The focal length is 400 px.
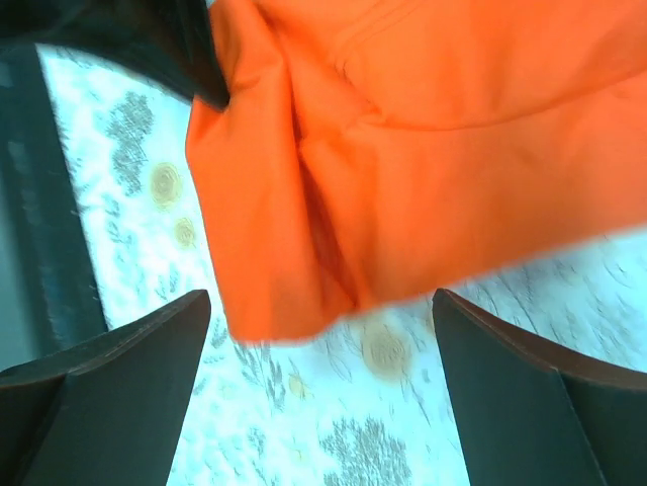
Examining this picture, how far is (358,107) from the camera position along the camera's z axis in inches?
8.54

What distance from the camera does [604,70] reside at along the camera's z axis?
169 millimetres

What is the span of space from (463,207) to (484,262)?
0.098 feet

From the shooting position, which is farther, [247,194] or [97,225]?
[97,225]

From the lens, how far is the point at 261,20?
9.54 inches

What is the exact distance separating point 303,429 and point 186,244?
15.6 centimetres

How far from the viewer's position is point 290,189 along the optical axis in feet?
0.725

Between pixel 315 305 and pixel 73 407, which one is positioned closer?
pixel 73 407

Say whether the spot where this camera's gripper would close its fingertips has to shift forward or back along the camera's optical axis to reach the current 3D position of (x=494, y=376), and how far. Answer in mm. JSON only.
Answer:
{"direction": "back", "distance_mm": 55}

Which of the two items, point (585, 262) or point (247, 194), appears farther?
point (247, 194)

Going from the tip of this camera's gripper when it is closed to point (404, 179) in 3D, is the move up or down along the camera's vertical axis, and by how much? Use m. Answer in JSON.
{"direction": "up", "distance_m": 0.054}

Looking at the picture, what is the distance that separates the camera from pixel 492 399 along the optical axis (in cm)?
9.6

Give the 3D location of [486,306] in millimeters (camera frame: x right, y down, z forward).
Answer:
(84, 30, 205)

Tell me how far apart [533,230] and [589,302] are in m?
0.042

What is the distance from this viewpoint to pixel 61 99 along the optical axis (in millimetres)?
359

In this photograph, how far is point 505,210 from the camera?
19.0cm

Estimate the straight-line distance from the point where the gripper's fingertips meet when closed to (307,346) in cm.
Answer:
11.5

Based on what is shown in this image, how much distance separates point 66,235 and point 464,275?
0.353 metres

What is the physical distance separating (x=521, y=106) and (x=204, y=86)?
0.170 meters

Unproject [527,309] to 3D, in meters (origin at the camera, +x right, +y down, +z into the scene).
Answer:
(0.101, 0.031, 0.196)

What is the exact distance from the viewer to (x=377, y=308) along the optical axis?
0.230 metres

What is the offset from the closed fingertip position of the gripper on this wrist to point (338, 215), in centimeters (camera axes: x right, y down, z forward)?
(0.9, -3.7, 7.2)

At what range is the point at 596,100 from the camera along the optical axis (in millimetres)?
173

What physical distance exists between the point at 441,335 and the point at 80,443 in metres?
0.109

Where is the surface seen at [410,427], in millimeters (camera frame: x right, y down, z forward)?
(50, 103, 227)

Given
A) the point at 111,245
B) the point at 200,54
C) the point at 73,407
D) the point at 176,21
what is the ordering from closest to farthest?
the point at 73,407 → the point at 176,21 → the point at 200,54 → the point at 111,245

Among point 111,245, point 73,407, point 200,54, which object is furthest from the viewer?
point 111,245
